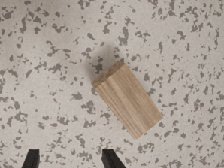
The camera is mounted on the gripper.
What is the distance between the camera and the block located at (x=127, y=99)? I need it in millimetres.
184
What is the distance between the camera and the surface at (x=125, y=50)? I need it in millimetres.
204
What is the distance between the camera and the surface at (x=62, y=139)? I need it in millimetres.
207
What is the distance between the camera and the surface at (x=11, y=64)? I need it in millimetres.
183
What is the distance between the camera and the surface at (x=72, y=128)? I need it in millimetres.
207
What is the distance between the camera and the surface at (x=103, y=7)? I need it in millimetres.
192
